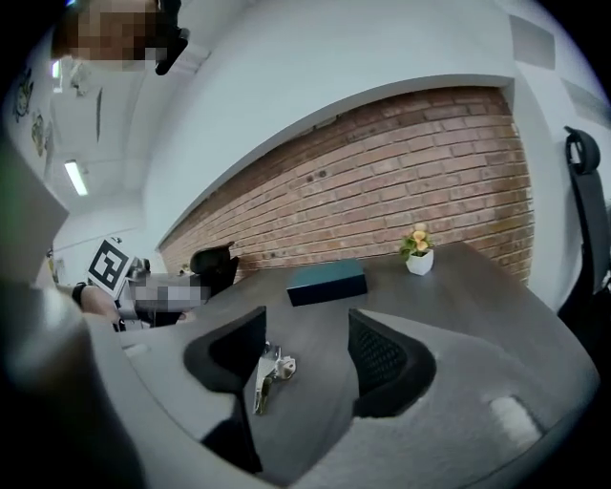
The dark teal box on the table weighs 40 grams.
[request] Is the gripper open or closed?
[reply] It is open.
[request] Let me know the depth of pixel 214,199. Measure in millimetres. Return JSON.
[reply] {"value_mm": 1048}
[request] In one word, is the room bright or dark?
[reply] Bright
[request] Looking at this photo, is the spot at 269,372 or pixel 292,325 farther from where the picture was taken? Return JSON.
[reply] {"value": "pixel 292,325"}
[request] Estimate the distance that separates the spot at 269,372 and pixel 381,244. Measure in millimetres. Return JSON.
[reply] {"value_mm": 604}
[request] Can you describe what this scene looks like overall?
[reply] A gripper with two black fingers is held over a dark grey table, with a shiny metal object lying between the fingers. Farther back on the table are a dark teal box and a small white pot with yellowish flowers. Behind it is a brick wall section set in a white wall, and parts of people with blurred-out patches can be seen on the left.
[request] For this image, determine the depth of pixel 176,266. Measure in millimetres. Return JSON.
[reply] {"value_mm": 2154}
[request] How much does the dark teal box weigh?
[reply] 40 grams
